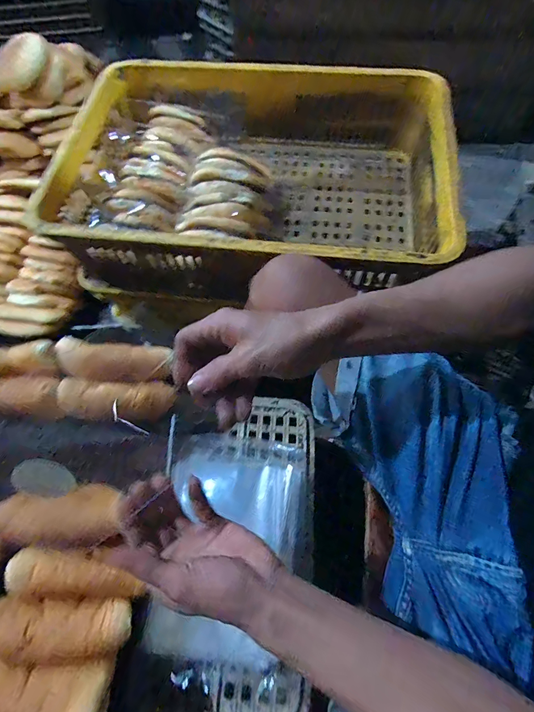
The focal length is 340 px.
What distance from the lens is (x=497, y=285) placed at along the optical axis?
29.3 cm

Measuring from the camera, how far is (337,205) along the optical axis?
661 millimetres

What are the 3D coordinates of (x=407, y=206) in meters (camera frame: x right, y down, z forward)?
(0.265, -0.280, 0.647)

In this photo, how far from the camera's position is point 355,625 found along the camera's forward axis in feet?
0.86

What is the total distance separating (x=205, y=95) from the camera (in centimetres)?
66.4

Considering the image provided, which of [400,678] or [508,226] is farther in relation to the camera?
[508,226]

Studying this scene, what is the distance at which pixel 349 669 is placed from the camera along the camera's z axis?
241mm

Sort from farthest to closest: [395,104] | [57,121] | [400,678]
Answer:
[57,121]
[395,104]
[400,678]

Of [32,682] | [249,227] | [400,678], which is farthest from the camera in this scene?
[249,227]

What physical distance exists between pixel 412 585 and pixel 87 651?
33.5cm

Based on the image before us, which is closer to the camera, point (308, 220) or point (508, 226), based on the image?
point (308, 220)

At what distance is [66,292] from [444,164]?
2.648ft

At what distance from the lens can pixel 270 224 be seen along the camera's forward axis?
1.930ft

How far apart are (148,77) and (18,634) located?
864mm

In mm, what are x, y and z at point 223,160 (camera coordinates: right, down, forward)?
(-76, -340, 601)

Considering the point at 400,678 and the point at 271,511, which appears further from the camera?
the point at 271,511

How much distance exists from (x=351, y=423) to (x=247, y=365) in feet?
0.63

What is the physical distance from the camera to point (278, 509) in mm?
472

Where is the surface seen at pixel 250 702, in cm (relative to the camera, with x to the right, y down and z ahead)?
(-2.0, 41.4, 41.2)

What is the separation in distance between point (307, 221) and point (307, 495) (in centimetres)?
47.9

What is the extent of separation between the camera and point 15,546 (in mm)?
369

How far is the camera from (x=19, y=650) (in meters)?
0.34

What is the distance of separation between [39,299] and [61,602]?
66.4 centimetres
